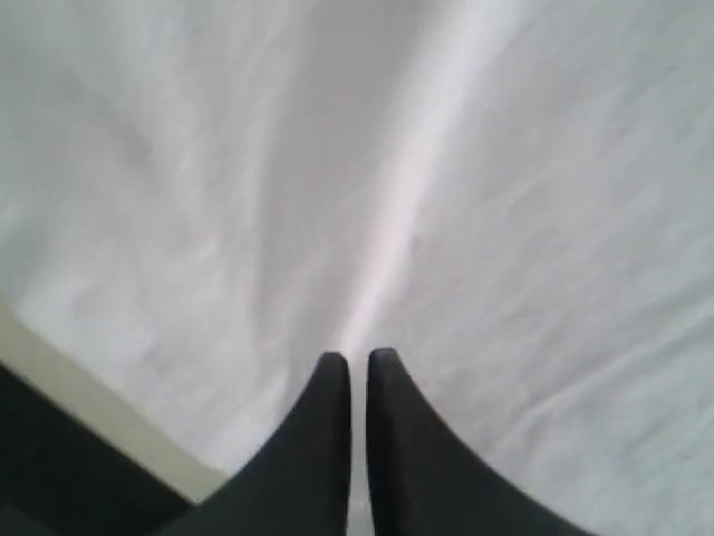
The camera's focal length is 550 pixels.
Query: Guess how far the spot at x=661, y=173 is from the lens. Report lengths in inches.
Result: Approx. 5.2 in
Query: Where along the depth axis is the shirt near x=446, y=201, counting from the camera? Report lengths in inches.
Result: Approx. 5.7 in
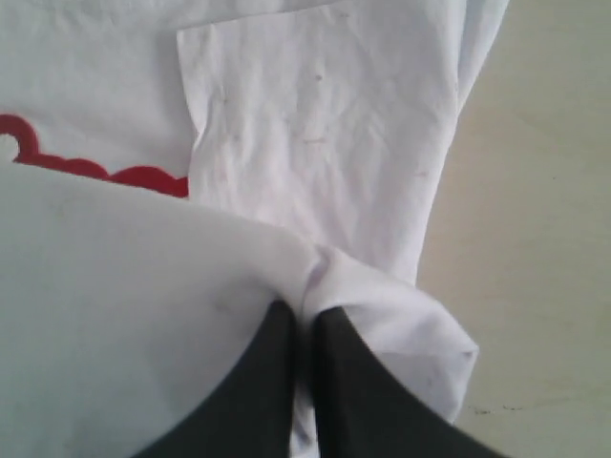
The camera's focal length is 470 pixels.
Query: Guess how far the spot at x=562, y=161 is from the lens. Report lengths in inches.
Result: Approx. 9.8 in
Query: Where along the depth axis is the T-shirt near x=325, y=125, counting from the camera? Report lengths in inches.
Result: Approx. 10.0 in
